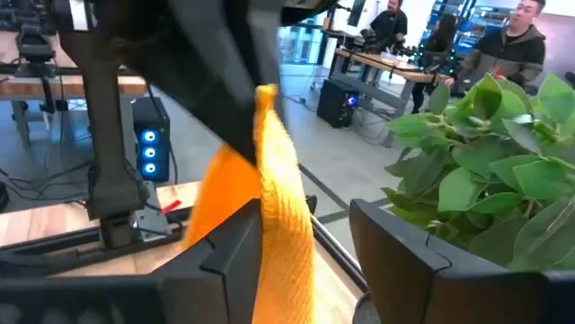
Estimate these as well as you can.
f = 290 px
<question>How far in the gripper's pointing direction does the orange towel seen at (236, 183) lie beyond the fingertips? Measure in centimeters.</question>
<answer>about 0.7 cm</answer>
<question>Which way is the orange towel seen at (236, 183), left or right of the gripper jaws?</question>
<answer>left</answer>
